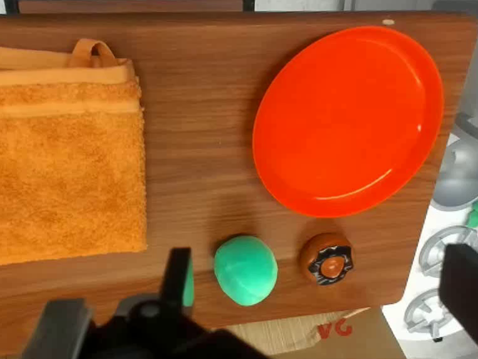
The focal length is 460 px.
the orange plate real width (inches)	7
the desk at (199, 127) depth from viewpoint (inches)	16
